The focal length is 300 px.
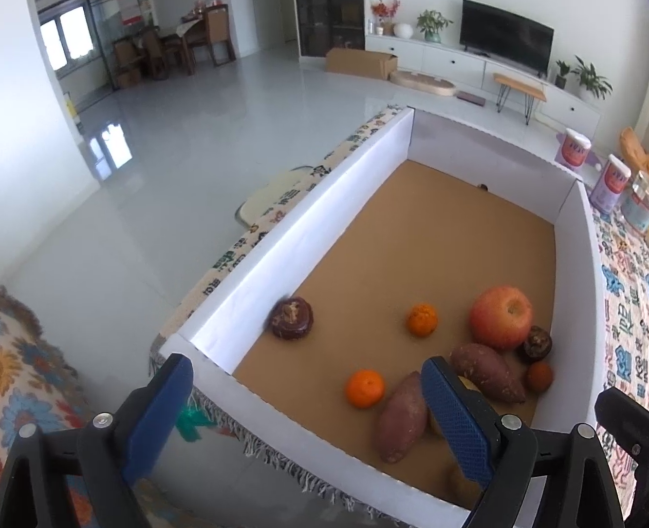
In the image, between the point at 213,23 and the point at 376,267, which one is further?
the point at 213,23

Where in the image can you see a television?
(507,36)

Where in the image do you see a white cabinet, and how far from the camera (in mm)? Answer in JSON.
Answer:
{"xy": [445, 62], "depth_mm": 2139}

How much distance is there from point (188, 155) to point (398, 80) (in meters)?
1.87

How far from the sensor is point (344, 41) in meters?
2.49

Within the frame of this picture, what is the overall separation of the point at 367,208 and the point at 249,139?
157.3cm

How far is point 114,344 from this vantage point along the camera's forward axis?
0.88 metres

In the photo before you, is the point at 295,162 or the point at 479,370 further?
the point at 295,162

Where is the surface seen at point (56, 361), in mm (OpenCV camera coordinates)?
(-702, 253, 522)

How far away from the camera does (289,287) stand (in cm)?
30.0

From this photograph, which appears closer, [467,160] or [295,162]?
[467,160]

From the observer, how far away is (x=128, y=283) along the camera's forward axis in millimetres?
1044

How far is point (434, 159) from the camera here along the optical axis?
45.9 centimetres

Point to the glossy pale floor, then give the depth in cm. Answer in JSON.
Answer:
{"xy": [192, 147], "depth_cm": 169.6}

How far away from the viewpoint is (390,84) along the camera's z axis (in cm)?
230.5

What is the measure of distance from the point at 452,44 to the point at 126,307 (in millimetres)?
3168

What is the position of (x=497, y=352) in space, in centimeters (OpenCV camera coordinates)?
(17.2, 8.4, 25.1)

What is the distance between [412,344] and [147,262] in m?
1.18

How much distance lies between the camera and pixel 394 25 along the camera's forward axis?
7.154ft

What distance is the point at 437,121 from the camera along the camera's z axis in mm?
410
